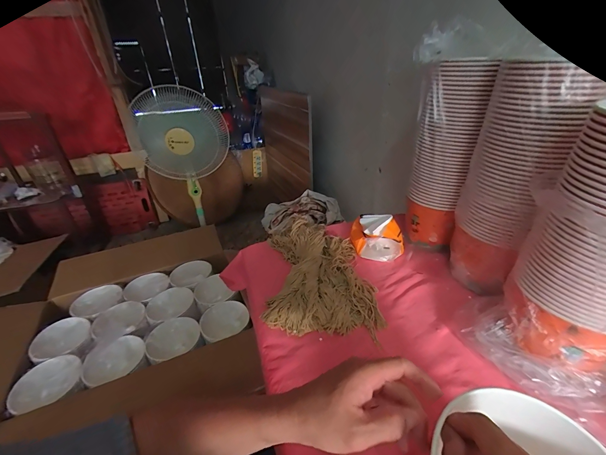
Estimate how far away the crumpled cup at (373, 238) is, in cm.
72.6
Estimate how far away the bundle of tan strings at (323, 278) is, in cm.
64.7
